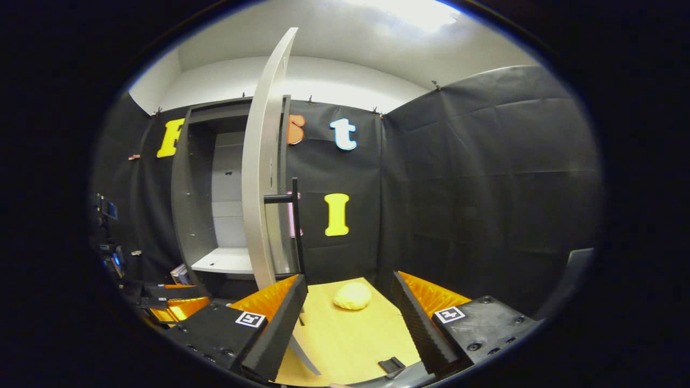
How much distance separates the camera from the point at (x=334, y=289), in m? About 0.802 m
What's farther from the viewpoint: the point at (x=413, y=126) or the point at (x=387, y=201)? The point at (x=387, y=201)
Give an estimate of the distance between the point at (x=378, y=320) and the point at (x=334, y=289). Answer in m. About 0.343 m
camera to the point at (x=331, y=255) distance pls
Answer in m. About 1.069 m
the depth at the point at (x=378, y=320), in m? About 0.515 m
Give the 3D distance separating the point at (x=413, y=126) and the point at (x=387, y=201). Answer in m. About 0.620 m
